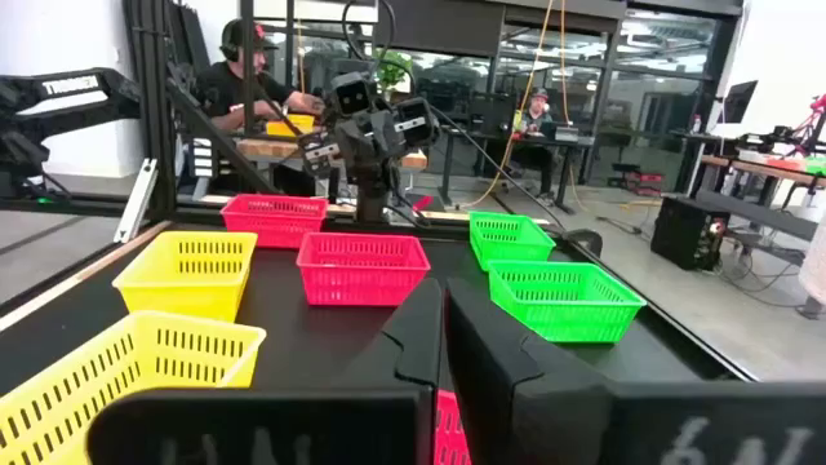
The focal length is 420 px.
Input: Distance from the jaw tips to the green basket located at (577, 305) along the approach axis?
1: 5.8 in
2: 11.3 in
Output: 2
Input: tcp to the red basket located at (363, 269) along the approach axis, how far
1: 12.8 in
2: 23.8 in
Output: 1
Input: To get the tool pointing straight at the green basket located at (577, 305), which way do I go and by how much?
1: 6.3 in left and 6.6 in down
2: 6.3 in right and 6.6 in up
3: 6.3 in right and 6.6 in down
4: 6.3 in left and 6.6 in up
Output: 3
Input: is the red basket located at (363, 269) on the gripper's right side
1: Yes
2: No
Output: 2
